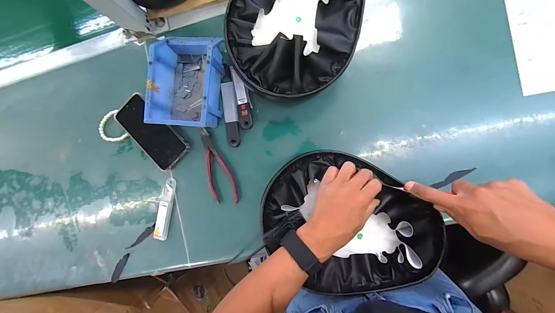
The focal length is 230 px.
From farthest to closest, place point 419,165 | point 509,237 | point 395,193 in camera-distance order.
point 419,165 → point 395,193 → point 509,237

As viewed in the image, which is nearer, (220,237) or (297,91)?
(297,91)

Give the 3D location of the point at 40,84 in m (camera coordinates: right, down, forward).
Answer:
(-0.535, -0.163, 0.526)

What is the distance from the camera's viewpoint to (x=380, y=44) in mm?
438

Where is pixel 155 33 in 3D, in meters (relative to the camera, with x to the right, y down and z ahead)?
(-0.260, -0.262, 0.497)

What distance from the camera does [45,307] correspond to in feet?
1.693

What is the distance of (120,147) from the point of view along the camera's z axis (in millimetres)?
509

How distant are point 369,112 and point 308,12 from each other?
0.208 metres

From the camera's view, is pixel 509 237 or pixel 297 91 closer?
pixel 509 237

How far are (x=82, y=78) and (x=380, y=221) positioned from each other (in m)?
0.678

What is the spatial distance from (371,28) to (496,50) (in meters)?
0.219

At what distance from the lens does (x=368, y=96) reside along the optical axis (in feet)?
1.444

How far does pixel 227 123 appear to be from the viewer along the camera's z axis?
46.2cm

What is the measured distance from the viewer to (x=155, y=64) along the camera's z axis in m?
0.424

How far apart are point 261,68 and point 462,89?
363mm

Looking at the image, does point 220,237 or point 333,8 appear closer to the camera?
point 333,8

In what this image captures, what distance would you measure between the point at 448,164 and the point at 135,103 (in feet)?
2.036

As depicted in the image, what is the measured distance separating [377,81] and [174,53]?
40.6 cm

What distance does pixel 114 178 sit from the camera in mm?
501

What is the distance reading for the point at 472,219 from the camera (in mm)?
257

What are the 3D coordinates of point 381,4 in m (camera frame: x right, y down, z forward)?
(0.197, -0.286, 0.439)

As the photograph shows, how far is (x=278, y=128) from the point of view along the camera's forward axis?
46.3cm

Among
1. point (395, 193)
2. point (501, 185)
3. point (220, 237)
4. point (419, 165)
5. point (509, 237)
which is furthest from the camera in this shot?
point (220, 237)
